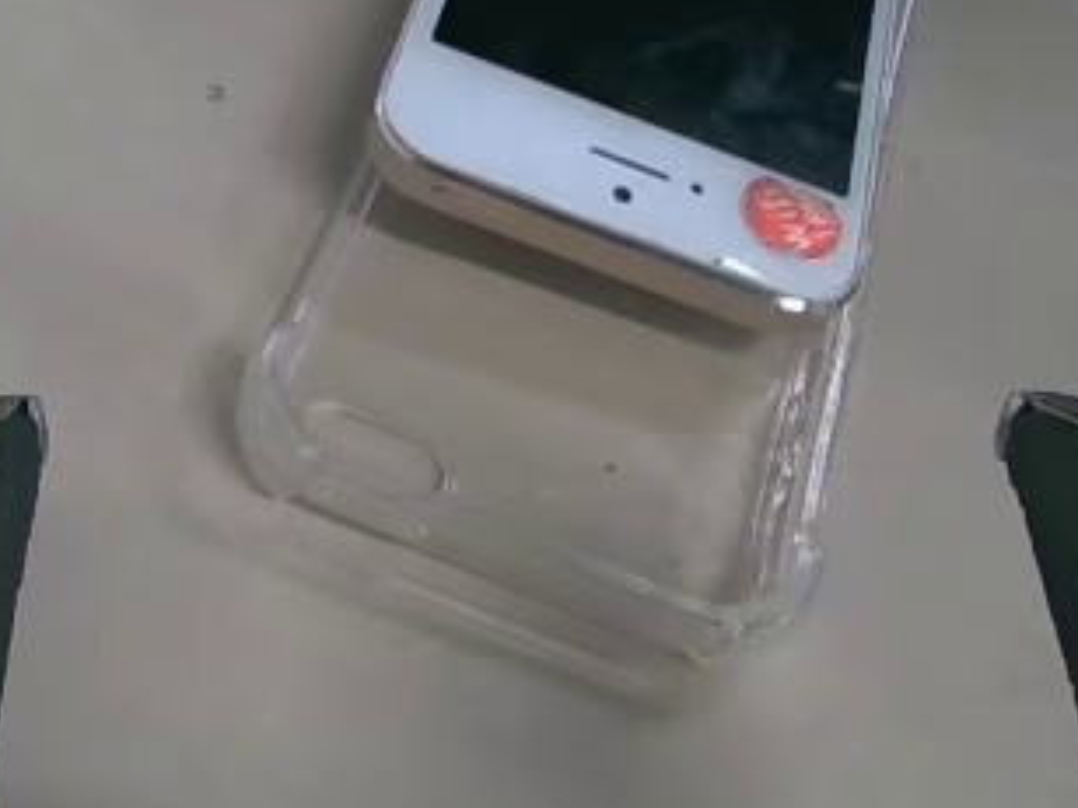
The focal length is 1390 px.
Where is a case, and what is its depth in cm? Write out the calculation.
Location: (540, 456)
Opposite edges: (250, 360), (818, 524)
Apparent span = √((818 − 250)² + (524 − 360)²) = 591 px
Physical span ≈ 6.1 cm
Depth = focal length × physical span ÷ apparent span = 1390 × 6.1 ÷ 591 = 14.3 cm
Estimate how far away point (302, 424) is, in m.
0.137
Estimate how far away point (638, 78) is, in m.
0.157
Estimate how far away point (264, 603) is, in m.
0.127
